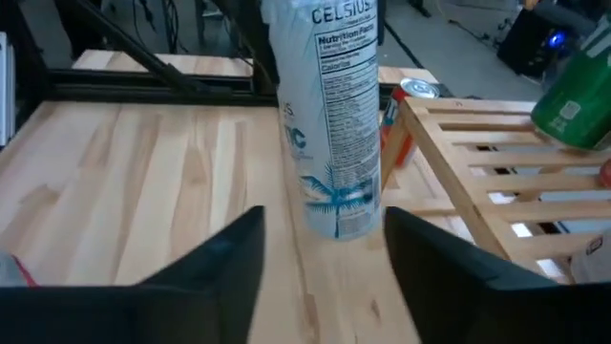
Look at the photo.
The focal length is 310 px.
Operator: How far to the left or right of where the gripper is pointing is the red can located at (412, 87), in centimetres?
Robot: right 14
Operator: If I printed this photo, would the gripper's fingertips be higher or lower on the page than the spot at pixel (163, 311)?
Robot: higher
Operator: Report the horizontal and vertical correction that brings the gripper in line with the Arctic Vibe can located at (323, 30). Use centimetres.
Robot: left 0 / up 7
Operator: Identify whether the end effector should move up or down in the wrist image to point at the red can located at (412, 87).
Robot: up
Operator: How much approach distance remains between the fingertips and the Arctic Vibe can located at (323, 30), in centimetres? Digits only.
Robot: 5
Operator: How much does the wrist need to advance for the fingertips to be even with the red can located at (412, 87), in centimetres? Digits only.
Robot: 34
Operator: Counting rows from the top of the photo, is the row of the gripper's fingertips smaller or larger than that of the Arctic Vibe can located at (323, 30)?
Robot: larger
